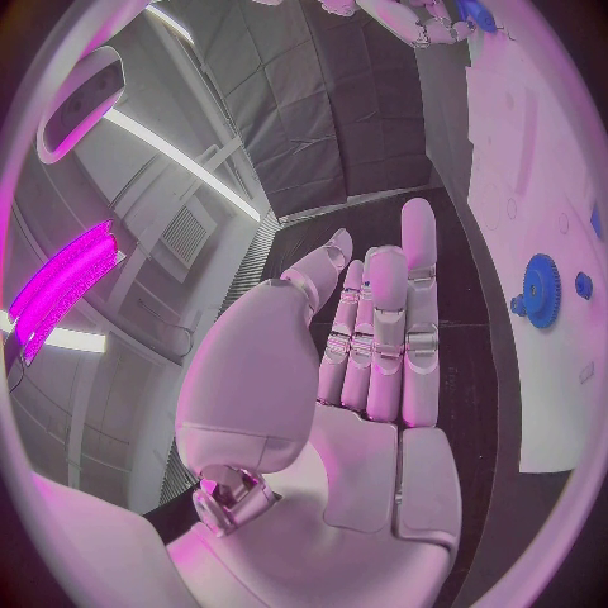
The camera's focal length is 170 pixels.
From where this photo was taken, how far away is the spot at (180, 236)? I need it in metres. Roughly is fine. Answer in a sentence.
Looking through the camera, the spot at (180, 236) is about 1.44 metres away.
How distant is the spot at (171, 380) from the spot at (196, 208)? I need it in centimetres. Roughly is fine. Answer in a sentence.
As the crow flies, the spot at (196, 208) to the spot at (171, 380) is 146 centimetres.
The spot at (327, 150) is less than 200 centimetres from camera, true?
yes
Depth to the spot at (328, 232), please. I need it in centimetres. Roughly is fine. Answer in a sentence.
The distance between the lens and the spot at (328, 232) is 125 centimetres.
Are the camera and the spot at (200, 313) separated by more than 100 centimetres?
yes
